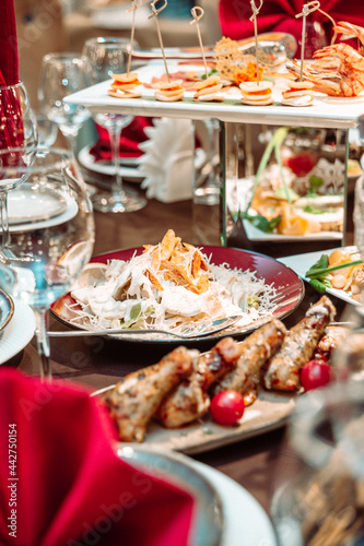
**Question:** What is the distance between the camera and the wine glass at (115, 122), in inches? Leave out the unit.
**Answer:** 55.9

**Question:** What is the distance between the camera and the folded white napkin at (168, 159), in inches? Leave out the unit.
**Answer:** 55.8

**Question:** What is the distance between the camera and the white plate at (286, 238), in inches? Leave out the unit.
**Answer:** 48.9

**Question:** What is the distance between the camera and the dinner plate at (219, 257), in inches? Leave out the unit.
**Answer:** 44.3

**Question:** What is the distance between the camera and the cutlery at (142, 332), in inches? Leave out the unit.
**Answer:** 37.3

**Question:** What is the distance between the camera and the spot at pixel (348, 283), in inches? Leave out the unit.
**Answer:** 41.4

